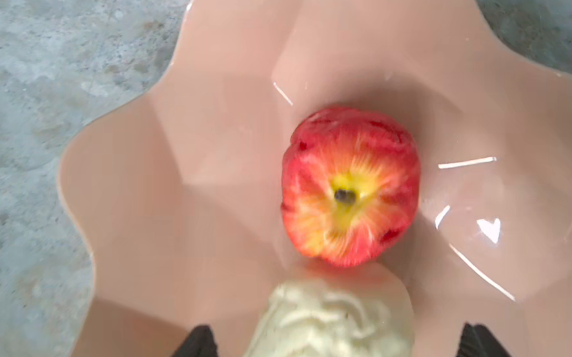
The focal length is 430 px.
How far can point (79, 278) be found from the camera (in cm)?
27.5

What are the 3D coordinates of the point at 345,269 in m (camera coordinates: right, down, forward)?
(0.028, 0.036, 0.196)

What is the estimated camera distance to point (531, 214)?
0.668ft

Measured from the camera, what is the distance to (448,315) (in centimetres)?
23.0

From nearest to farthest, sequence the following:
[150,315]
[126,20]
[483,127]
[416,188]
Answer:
[416,188], [483,127], [150,315], [126,20]

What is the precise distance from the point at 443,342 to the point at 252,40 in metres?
0.17

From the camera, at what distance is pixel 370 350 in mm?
185

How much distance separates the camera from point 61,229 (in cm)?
27.5

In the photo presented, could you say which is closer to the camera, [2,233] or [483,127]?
[483,127]

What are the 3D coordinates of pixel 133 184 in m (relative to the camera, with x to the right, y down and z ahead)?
(-0.070, 0.001, 0.220)

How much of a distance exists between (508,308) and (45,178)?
26.3cm

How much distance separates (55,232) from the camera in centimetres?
27.6

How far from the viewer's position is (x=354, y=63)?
21.6cm

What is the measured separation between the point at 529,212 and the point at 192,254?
0.554 feet

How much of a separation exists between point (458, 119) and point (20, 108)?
253mm

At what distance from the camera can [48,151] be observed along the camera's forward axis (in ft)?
0.90

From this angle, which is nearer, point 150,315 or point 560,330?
point 560,330

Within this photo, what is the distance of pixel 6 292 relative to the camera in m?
0.28

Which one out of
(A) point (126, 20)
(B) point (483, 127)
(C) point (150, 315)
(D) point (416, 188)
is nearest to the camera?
(D) point (416, 188)

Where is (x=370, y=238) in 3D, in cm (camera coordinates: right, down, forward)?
(3.5, 2.1, 17.9)

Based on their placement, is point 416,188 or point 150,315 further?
point 150,315

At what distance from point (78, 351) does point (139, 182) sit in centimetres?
6.9

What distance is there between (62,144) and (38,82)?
39 millimetres
